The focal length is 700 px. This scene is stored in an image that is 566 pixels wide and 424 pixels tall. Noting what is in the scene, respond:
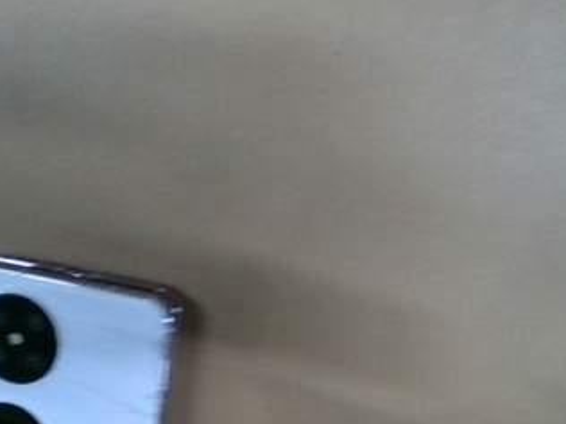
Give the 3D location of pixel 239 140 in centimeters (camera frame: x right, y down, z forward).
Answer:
(-1.5, -2.4, 22.9)

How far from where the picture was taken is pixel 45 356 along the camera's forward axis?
23.0 centimetres

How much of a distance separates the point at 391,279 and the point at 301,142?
0.177 ft

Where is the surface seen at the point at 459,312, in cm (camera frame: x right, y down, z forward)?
(5.7, 3.3, 22.9)

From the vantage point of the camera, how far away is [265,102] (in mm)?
226

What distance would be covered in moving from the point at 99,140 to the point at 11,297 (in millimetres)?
61

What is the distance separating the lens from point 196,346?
0.24 m

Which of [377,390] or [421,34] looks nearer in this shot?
[421,34]

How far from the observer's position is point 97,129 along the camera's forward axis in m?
0.23

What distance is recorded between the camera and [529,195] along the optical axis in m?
0.22

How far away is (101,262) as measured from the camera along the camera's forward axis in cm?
24.3

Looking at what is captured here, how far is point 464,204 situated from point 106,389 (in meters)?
0.13

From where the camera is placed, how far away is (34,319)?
0.750 feet

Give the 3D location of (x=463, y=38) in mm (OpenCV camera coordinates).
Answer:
(55, -53, 214)

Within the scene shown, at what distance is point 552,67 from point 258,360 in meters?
0.13

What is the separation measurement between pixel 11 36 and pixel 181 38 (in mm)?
61

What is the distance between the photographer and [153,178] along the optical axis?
23.5 cm

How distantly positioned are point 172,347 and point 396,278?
0.254ft

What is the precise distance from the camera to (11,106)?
238 millimetres
